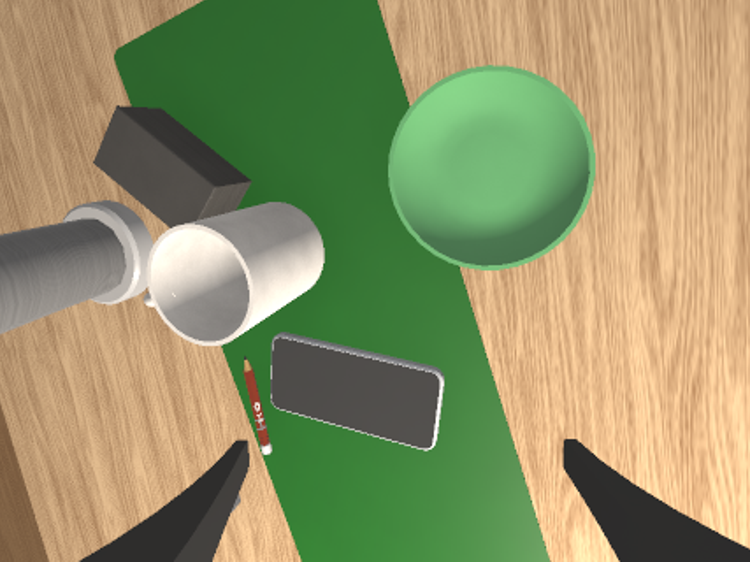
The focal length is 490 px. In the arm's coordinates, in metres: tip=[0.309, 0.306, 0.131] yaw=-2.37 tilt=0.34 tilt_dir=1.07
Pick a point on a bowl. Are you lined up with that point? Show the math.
Bowl: pixel (492, 167)
Spot straight below the gripper: (480, 279)
Offset right in the image ≈ 0.005 m
Offset up in the image ≈ 0.077 m
Image right, in the arm's axes = (cos(yaw), sin(yaw)) = (cos(-2.37), sin(-2.37)) = (-0.717, -0.697)
Image up, in the arm's axes = (-sin(yaw), cos(yaw)) = (0.697, -0.717)
Move = offset right × image right + offset up × image up = 0.005 × (-0.717, -0.697) + 0.077 × (0.697, -0.717) = (0.050, -0.059) m
New position = tip + move = (0.309, 0.306) + (0.050, -0.059) = (0.359, 0.247) m
Distance to move = √(0.050² + (-0.059)²) = 0.077 m
Lined up (within 0.02 m)? 0.077 ≥ 0.02, so no
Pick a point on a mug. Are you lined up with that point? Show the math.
Mug: pixel (215, 278)
Spot straight below the gripper: (480, 279)
Offset right in the image ≈ -0.187 m
Offset up in the image ≈ -0.005 m
Image right, in the arm's axes = (cos(yaw), sin(yaw)) = (cos(-2.37), sin(-2.37)) = (-0.717, -0.697)
Image up, in the arm's axes = (-sin(yaw), cos(yaw)) = (0.697, -0.717)
Move = offset right × image right + offset up × image up = -0.187 × (-0.717, -0.697) + (-0.005) × (0.697, -0.717) = (0.131, 0.134) m
New position = tip + move = (0.309, 0.306) + (0.131, 0.134) = (0.440, 0.440) m
Distance to move = √(0.131² + 0.134²) = 0.187 m
Lined up (within 0.02 m)? 0.187 ≥ 0.02, so no
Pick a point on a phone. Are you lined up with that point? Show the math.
Phone: pixel (357, 389)
Spot straight below the gripper: (480, 279)
Offset right in the image ≈ -0.089 m
Offset up in the image ≈ -0.094 m
Image right, in the arm's axes = (cos(yaw), sin(yaw)) = (cos(-2.37), sin(-2.37)) = (-0.717, -0.697)
Image up, in the arm's axes = (-sin(yaw), cos(yaw)) = (0.697, -0.717)
Move = offset right × image right + offset up × image up = -0.089 × (-0.717, -0.697) + (-0.094) × (0.697, -0.717) = (-0.002, 0.129) m
New position = tip + move = (0.309, 0.306) + (-0.002, 0.129) = (0.307, 0.435) m
Distance to move = √((-0.002)² + 0.129²) = 0.129 m
Lined up (within 0.02 m)? 0.129 ≥ 0.02, so no
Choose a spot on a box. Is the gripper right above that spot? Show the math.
Box: pixel (167, 167)
Spot straight below the gripper: (480, 279)
Offset right in the image ≈ -0.215 m
Offset up in the image ≈ 0.075 m
Image right, in the arm's axes = (cos(yaw), sin(yaw)) = (cos(-2.37), sin(-2.37)) = (-0.717, -0.697)
Image up, in the arm's axes = (-sin(yaw), cos(yaw)) = (0.697, -0.717)
Move = offset right × image right + offset up × image up = -0.215 × (-0.717, -0.697) + 0.075 × (0.697, -0.717) = (0.206, 0.096) m
New position = tip + move = (0.309, 0.306) + (0.206, 0.096) = (0.515, 0.402) m
Distance to move = √(0.206² + 0.096²) = 0.227 m
Lined up (within 0.02 m)? 0.227 ≥ 0.02, so no
